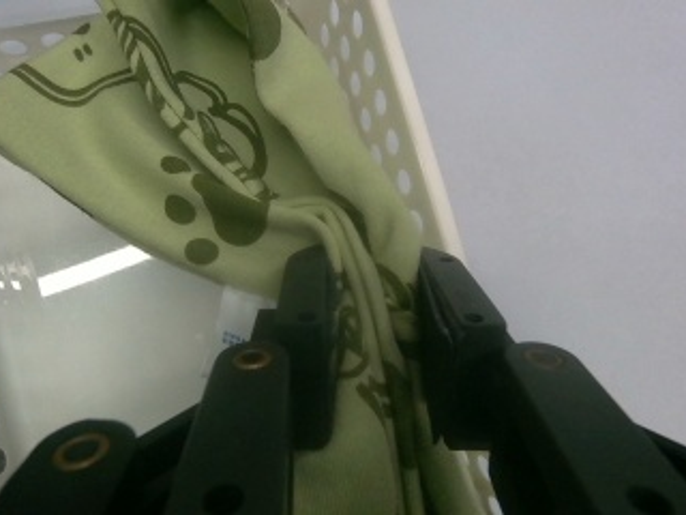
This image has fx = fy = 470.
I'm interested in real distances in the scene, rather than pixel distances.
What is the direct line distance between point (x=549, y=232) and point (x=3, y=249)? Answer in a sentence. -> The distance of point (x=549, y=232) from point (x=3, y=249) is about 9.9in.
What is the direct line distance between point (x=582, y=151) and the green cloth at pixel (x=356, y=322)? Answer in a sentence. -> The distance of point (x=582, y=151) from the green cloth at pixel (x=356, y=322) is about 8.4in.
What is the direct line distance between point (x=672, y=383) and point (x=140, y=318)? Answer in a sentence. -> The distance of point (x=672, y=383) from point (x=140, y=318) is about 10.8in.
What is the direct line distance between point (x=331, y=282) and point (x=123, y=413)? Answer in a sentence. -> The distance of point (x=331, y=282) from point (x=123, y=413) is about 5.6in.
Does point (x=123, y=413) lie farther from the camera than point (x=331, y=282)? -> yep
Which would the camera see as farther away: the green cloth at pixel (x=356, y=322) or point (x=140, y=318)? Answer in a sentence. -> Measured from the camera, the farther of the green cloth at pixel (x=356, y=322) and point (x=140, y=318) is point (x=140, y=318).
